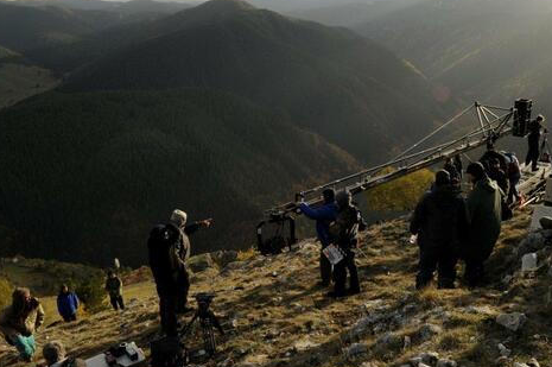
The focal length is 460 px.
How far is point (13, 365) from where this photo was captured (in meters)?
13.3

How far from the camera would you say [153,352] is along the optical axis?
9893mm

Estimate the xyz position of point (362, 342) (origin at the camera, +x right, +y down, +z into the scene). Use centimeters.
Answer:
(154, 281, 819)

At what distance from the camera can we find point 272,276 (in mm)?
16531

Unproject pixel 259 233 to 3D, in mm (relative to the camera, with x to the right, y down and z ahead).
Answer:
(-673, 2132, 20116)

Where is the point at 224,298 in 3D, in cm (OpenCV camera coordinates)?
(-152, 350, 1445)

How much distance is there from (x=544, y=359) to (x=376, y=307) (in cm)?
456

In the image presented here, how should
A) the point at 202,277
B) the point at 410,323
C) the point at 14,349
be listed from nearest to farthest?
1. the point at 410,323
2. the point at 14,349
3. the point at 202,277

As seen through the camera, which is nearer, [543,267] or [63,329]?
[543,267]

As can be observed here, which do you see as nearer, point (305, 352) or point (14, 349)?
point (305, 352)

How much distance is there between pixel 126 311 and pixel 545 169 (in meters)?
19.1

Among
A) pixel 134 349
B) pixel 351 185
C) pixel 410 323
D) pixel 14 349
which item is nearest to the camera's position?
pixel 410 323

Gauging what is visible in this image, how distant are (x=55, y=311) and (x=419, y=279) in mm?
38950

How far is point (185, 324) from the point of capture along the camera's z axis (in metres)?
12.1

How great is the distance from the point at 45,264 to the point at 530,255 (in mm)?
73946

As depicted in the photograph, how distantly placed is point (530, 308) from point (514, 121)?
15930mm

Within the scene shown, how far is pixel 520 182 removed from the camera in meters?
18.8

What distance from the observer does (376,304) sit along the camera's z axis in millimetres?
10521

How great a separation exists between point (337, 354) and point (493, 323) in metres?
2.71

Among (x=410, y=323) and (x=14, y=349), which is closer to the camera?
(x=410, y=323)

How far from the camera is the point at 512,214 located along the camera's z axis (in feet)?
50.0

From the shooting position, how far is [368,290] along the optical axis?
12.0m

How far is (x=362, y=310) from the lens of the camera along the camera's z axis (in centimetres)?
1053
